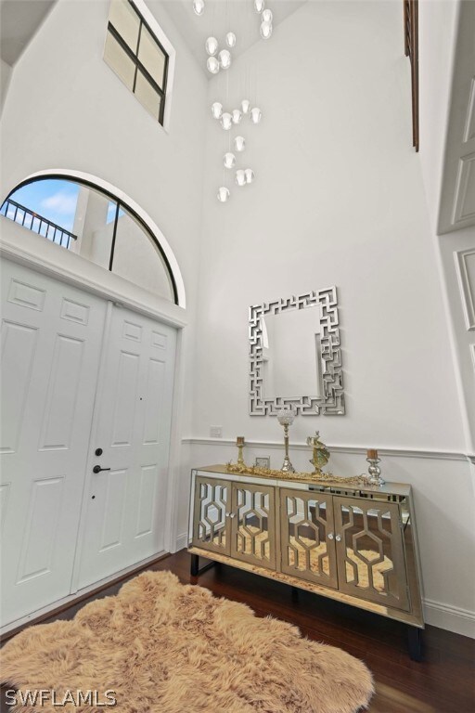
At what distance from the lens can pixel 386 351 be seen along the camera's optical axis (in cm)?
226

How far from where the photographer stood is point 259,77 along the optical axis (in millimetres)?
3812

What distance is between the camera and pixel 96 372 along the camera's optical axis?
7.75 ft

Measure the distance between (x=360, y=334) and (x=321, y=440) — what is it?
936 mm

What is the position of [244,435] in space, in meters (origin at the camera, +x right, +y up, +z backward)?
(0.07, -0.78, -2.85)

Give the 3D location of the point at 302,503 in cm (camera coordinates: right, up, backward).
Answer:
(45, -101, -199)

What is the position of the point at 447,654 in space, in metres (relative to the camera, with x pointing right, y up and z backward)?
(1.14, -1.61, -1.57)

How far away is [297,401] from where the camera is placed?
2.61 metres

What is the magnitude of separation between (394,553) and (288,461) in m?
0.93

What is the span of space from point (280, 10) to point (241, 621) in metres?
6.46

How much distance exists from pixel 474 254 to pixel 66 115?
314 centimetres

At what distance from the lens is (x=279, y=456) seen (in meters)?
2.59

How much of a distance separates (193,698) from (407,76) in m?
4.57

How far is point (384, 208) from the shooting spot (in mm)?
2467

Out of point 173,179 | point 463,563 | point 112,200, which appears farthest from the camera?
point 173,179

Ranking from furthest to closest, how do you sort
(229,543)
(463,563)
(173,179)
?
(173,179)
(229,543)
(463,563)

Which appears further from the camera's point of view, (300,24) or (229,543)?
(300,24)

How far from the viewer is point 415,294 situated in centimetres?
221

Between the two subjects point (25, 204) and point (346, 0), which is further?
point (346, 0)

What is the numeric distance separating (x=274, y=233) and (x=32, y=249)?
2188 mm

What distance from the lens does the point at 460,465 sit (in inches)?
73.8

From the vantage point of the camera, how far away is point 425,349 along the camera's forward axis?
2.11 metres

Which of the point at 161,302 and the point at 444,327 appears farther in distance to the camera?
the point at 161,302
